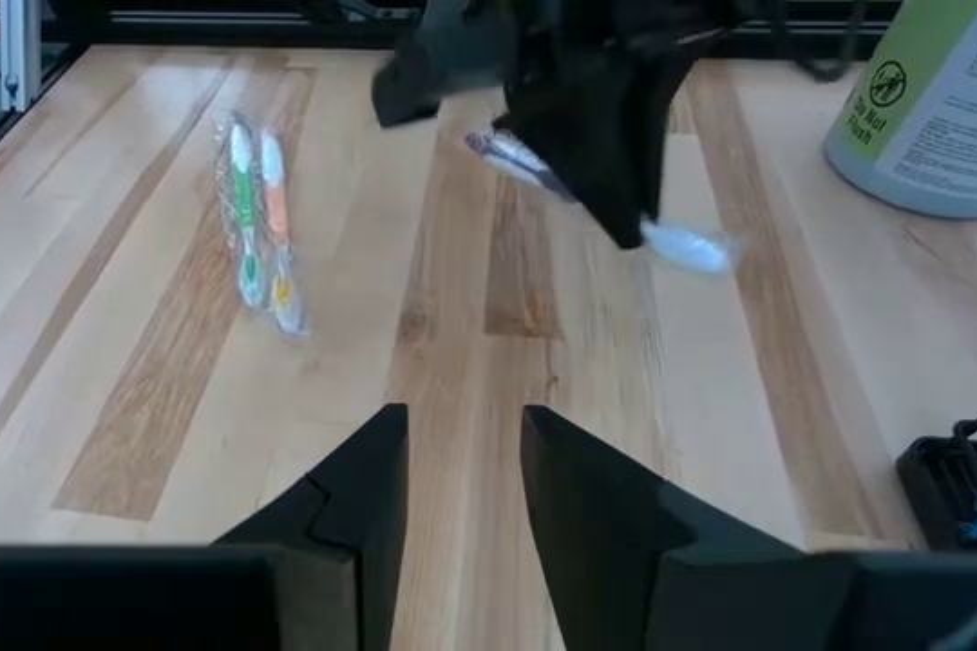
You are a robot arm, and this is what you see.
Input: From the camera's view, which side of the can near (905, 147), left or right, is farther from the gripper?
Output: right
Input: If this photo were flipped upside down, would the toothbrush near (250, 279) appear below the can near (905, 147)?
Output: no
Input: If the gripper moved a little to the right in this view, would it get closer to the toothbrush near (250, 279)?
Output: no
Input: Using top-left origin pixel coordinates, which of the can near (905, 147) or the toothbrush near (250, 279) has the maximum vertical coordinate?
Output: the toothbrush
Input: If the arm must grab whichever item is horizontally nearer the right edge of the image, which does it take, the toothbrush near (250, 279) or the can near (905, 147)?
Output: the can
